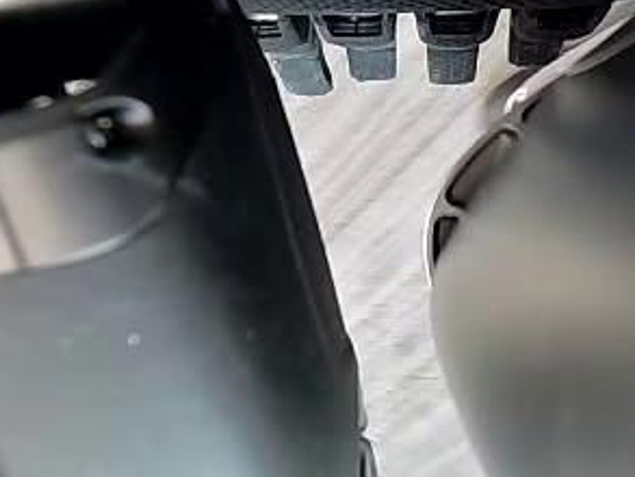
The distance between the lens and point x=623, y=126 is 14 centimetres.
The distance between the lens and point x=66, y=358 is 5 centimetres.
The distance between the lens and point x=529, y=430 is 13 centimetres.
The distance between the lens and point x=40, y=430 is 6 centimetres.
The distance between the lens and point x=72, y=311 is 5 centimetres.
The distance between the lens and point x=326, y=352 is 7 centimetres.
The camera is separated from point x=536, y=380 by 13 centimetres.
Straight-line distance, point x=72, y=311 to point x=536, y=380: 11 centimetres.
